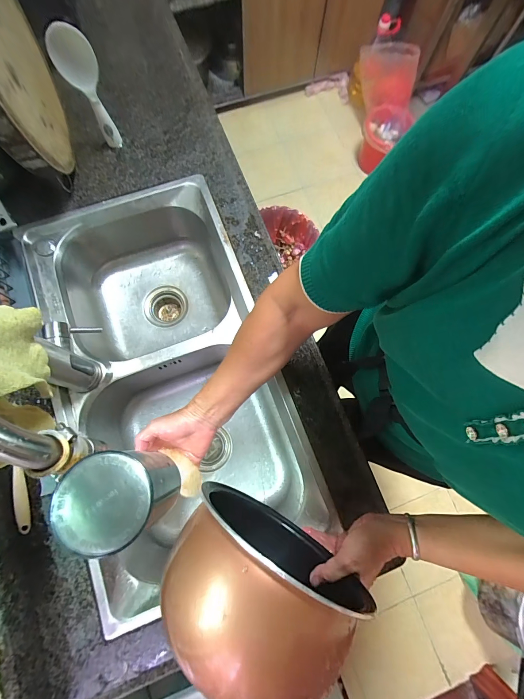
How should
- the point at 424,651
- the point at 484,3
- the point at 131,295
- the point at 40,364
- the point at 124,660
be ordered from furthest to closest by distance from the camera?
the point at 484,3 → the point at 424,651 → the point at 131,295 → the point at 124,660 → the point at 40,364

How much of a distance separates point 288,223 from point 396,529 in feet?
2.108

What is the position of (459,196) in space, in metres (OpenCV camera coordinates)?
(0.119, -0.092, 0.189)

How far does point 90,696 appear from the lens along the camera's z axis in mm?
453

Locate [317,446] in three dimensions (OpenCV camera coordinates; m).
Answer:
(0.096, 0.169, 0.547)

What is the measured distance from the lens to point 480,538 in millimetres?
364

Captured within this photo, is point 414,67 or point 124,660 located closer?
point 124,660

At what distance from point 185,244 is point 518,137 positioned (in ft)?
2.392

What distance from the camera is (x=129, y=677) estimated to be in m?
0.459

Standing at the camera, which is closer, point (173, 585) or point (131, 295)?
point (173, 585)

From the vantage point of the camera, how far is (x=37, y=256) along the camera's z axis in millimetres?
653

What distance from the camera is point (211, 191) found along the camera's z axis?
67.3cm

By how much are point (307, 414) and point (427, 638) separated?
4.243 ft

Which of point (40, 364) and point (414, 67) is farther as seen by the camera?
point (414, 67)

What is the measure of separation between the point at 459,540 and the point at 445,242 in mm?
358

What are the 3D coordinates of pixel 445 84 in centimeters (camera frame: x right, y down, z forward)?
(100.0, -144.0, 169.9)

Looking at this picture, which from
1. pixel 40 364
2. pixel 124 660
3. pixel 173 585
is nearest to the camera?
pixel 40 364

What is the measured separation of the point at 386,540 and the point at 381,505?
0.421 ft

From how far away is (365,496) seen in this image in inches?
20.59

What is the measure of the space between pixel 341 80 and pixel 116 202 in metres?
1.940

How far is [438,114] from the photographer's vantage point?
0.193 metres

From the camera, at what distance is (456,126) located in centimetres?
18.3

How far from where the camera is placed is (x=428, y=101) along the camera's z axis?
5.801ft
